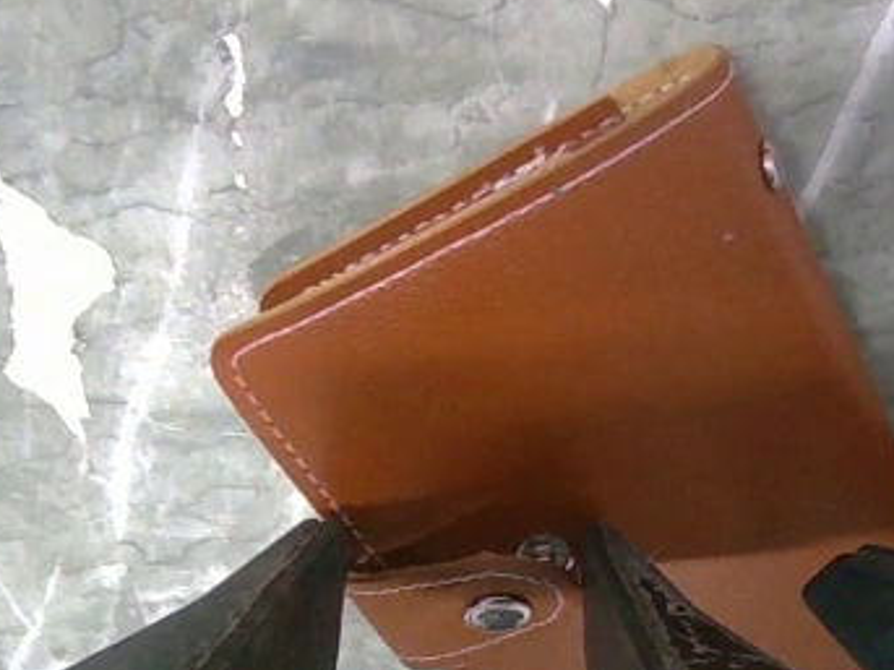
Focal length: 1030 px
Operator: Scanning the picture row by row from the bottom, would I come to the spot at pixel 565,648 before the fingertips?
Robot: Yes
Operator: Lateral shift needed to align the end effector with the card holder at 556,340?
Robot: Right by 0.006m
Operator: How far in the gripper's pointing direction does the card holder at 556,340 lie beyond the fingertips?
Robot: About 0.012m
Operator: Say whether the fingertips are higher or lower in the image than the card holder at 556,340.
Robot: Lower
